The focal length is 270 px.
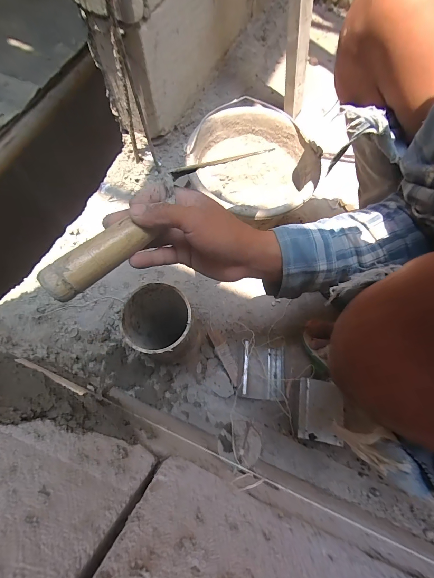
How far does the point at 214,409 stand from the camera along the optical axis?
1.395ft

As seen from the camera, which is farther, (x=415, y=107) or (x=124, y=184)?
(x=124, y=184)

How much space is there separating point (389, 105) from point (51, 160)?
120.5cm

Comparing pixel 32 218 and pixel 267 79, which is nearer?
pixel 267 79

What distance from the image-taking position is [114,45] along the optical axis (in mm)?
416

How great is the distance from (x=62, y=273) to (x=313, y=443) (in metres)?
0.441

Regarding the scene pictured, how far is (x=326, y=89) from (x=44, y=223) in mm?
1397

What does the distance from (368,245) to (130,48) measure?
1.547 ft

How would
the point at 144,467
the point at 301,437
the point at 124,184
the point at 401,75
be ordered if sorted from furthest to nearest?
the point at 124,184 > the point at 301,437 > the point at 401,75 > the point at 144,467

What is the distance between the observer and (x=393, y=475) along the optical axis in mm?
193

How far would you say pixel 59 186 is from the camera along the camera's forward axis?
1.228 meters

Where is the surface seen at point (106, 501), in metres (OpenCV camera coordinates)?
(-0.042, 0.081, 0.101)

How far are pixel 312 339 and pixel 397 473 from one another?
300 mm

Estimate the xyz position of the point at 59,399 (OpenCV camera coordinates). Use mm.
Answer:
(-102, 72, 173)

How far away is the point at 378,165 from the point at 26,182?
4.423 ft

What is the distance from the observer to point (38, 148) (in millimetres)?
1002

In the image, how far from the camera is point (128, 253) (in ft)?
0.792

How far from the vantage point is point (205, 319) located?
20.69 inches

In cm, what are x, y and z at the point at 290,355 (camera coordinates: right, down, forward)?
(14.1, 12.8, 51.3)

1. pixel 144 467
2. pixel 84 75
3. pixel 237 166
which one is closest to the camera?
pixel 144 467

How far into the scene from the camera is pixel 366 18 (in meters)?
0.263

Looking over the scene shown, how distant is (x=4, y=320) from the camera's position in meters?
0.456

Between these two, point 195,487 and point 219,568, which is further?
point 195,487
